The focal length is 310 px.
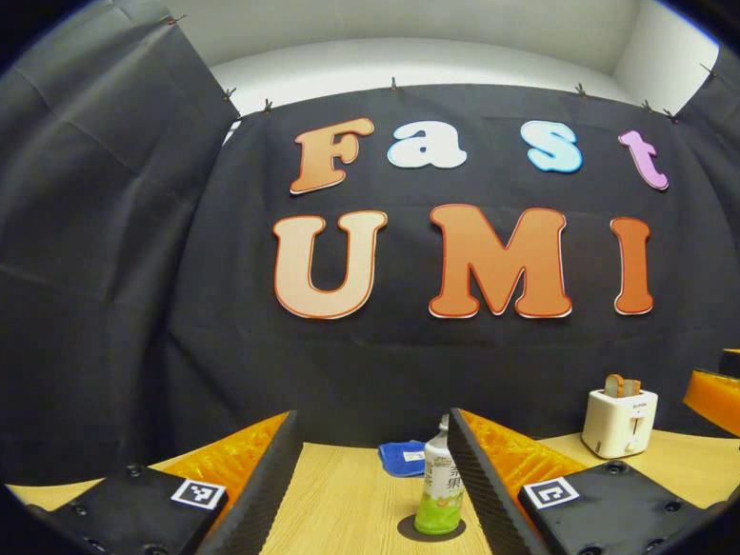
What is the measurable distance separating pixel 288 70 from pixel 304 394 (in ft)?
5.242

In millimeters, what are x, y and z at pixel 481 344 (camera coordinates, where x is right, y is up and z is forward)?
(253, -171, 644)

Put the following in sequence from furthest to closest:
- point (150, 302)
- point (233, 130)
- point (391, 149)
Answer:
point (233, 130) → point (391, 149) → point (150, 302)

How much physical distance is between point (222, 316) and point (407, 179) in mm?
643

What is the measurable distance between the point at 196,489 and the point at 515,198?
2.776 ft

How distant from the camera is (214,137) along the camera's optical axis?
0.915m

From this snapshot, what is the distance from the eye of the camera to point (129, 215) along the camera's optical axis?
0.572 metres

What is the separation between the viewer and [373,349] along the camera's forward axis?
669 millimetres

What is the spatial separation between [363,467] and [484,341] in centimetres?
41.7

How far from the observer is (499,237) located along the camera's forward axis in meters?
0.690

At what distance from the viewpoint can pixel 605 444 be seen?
39.4 cm

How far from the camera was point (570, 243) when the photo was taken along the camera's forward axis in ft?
2.154

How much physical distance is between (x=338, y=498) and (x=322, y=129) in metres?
1.110

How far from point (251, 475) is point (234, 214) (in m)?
0.885

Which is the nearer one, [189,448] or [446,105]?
[189,448]

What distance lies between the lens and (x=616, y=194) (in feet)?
2.196

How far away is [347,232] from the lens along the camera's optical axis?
29.39 inches

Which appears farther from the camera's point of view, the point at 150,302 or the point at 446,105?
the point at 446,105

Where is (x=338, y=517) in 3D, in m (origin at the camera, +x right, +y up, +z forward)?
(-0.048, -0.405, 0.316)

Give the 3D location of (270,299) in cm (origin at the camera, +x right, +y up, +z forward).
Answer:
(-24.8, -6.0, 72.4)

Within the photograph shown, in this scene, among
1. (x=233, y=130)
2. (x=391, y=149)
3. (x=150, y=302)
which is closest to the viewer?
(x=150, y=302)

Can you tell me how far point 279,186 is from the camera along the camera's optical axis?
0.858 metres

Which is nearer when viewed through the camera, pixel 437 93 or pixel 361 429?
pixel 361 429
